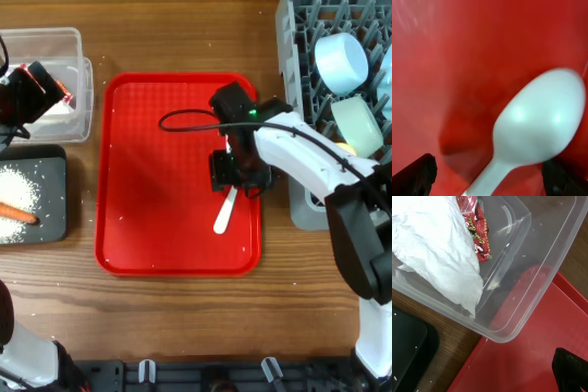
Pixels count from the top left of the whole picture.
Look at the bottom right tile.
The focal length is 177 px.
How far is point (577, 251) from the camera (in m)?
0.313
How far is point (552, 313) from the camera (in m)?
0.307
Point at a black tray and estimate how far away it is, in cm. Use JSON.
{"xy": [403, 338], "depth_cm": 23.0}
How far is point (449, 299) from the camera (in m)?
0.205
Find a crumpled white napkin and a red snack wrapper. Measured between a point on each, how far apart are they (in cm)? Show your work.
Crumpled white napkin: pixel (435, 245), depth ≈ 18.8 cm
Red snack wrapper: pixel (476, 226), depth ≈ 22.9 cm
Gap across the image ≈ 5.9 cm
Depth gap = 22.9 - 18.8 = 4.1 cm
Straight-line distance = √(gap across the image² + depth gap²) = √(5.9² + 4.1²) = 7.2 cm
